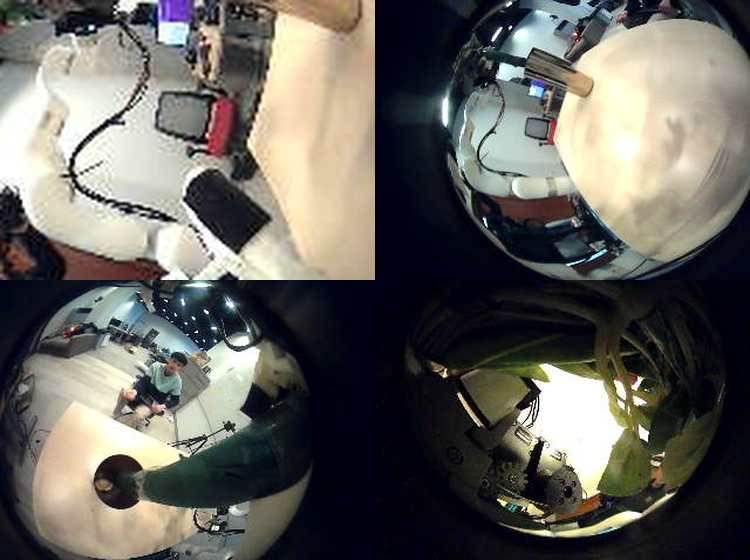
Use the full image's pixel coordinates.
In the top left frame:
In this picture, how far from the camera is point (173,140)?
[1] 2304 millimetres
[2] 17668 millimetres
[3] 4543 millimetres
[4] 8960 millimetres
1
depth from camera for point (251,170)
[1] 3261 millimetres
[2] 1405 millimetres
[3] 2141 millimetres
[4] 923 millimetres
3
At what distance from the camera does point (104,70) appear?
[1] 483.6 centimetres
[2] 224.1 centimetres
2
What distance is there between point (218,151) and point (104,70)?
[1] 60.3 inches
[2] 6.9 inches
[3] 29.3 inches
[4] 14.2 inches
1
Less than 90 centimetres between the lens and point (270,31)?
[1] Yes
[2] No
2
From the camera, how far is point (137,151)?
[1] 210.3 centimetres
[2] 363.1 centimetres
1
